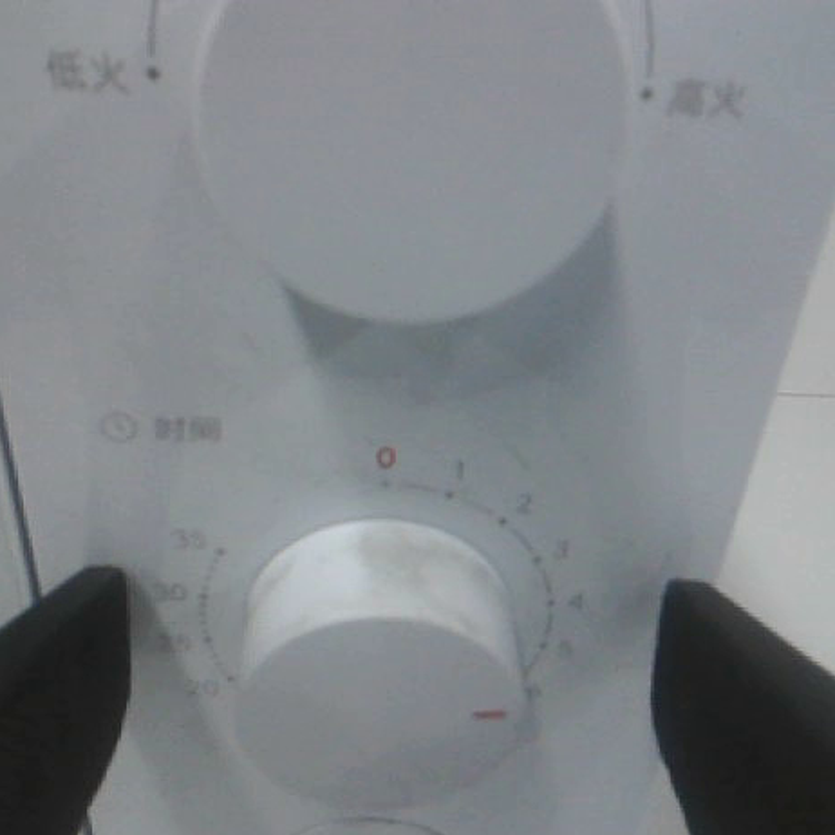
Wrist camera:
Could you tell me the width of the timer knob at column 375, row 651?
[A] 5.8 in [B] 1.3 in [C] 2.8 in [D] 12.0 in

[B]

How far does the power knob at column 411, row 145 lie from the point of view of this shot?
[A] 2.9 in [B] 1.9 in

[A]

